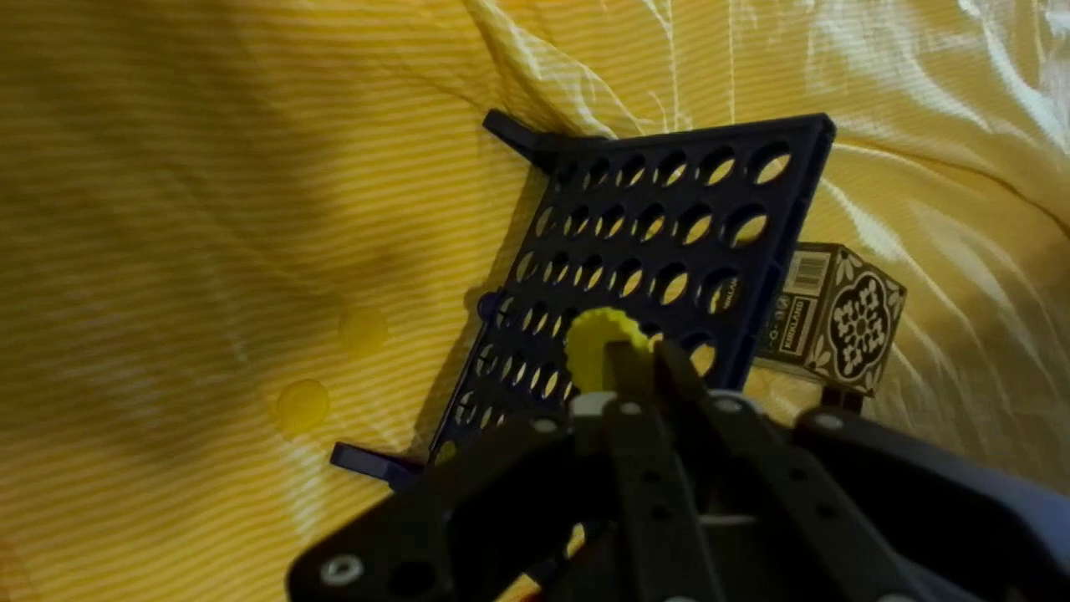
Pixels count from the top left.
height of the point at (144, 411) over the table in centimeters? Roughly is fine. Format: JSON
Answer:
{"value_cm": 0}
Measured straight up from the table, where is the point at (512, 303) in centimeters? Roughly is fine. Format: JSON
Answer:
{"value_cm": 5}
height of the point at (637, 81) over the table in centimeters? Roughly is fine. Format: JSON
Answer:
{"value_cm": 2}
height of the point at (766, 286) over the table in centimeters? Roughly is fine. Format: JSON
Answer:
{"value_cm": 23}
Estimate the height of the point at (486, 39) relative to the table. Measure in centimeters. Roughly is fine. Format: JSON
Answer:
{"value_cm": 2}
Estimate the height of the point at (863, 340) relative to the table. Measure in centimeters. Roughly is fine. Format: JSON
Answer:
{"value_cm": 10}
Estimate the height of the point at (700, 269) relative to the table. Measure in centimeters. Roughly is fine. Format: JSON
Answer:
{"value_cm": 19}
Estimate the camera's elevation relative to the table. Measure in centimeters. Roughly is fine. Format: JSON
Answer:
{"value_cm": 40}
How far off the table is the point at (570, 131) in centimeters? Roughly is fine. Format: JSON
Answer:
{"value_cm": 3}
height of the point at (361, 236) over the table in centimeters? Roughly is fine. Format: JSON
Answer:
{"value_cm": 0}
